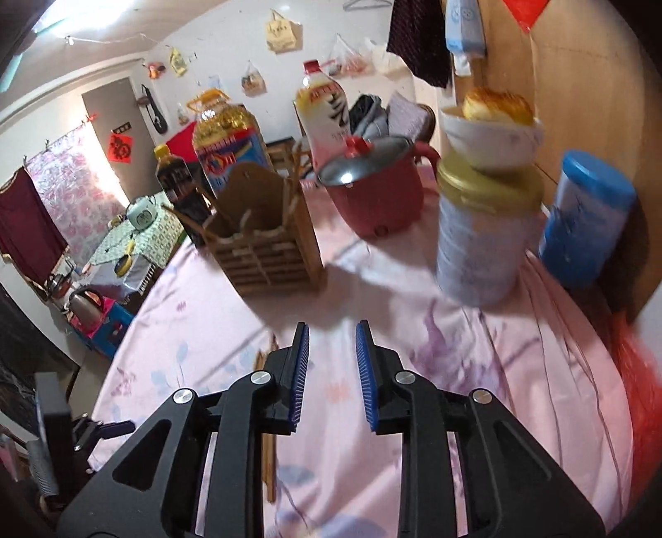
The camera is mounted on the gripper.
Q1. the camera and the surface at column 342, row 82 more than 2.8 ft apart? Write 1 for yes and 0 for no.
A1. 1

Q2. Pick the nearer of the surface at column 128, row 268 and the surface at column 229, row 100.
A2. the surface at column 229, row 100

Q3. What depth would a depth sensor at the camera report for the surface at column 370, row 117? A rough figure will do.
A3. 3 ft

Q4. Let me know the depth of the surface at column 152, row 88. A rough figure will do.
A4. 6 ft

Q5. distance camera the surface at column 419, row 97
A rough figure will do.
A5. 6 ft

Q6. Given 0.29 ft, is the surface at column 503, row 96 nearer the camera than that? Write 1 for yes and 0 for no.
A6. 0

